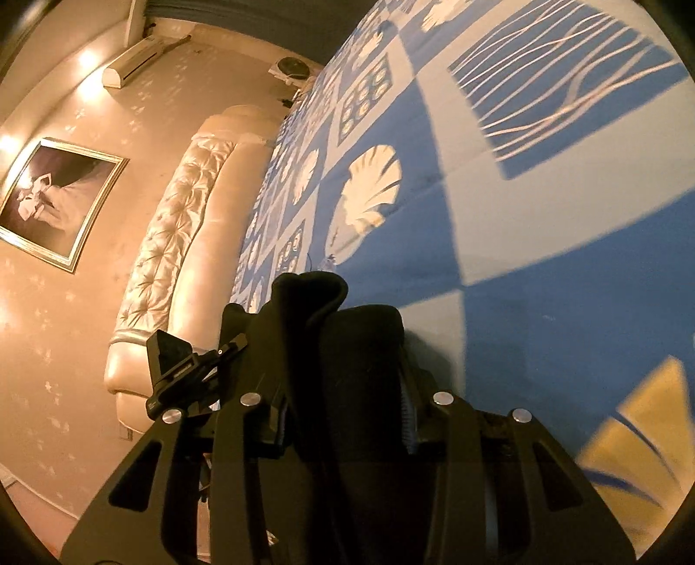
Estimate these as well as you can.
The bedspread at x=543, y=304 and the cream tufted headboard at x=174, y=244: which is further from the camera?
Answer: the cream tufted headboard
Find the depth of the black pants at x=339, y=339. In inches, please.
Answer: 4.0 inches
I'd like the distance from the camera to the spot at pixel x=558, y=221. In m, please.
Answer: 0.080 meters
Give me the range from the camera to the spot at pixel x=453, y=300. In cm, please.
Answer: 12.2 centimeters
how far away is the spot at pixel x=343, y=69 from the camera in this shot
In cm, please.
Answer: 56.9 centimeters
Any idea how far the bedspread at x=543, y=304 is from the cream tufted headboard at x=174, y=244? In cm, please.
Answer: 138.8 centimeters
